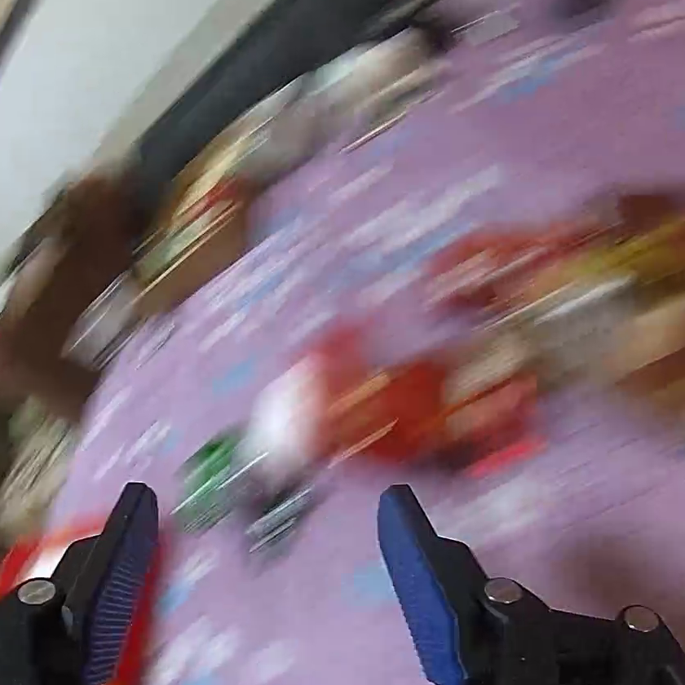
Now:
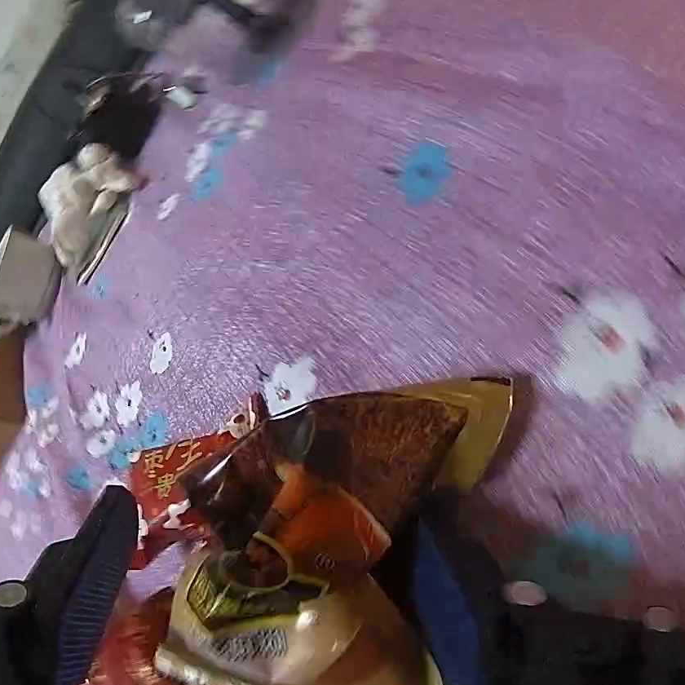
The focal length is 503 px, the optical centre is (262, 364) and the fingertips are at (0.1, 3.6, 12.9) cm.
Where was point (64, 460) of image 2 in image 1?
[314, 270]
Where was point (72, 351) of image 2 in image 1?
[343, 189]
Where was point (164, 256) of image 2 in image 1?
[466, 132]
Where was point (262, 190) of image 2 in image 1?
[569, 104]
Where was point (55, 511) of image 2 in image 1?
[286, 313]
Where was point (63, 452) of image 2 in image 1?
[315, 263]
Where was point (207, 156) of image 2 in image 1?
[516, 73]
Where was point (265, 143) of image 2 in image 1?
[576, 74]
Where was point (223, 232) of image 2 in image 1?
[530, 125]
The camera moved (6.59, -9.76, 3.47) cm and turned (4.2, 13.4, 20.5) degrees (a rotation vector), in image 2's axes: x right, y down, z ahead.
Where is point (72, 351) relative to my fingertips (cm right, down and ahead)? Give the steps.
In image 1: (343, 189)
Lens distortion: too large to triangulate
Estimated depth ~ 33.8 cm
Right of the camera ~ -13.5 cm
Down from the camera ~ -1.0 cm
Offset = (right, down, depth) - fingertips = (-13.5, -1.0, 33.8) - (0.1, 3.6, 12.9) = (-13.6, -4.6, 20.9) cm
Would closing now pinch that exact spot? no
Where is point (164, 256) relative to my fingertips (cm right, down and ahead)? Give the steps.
In image 1: (466, 132)
Lens distortion: too large to triangulate
Estimated depth ~ 28.9 cm
Right of the camera ~ -5.8 cm
Down from the camera ~ -6.4 cm
Offset = (right, down, depth) - fingertips = (-5.8, -6.4, 28.9) - (0.1, 3.6, 12.9) = (-5.9, -10.0, 16.0) cm
Would closing now pinch that exact spot? no
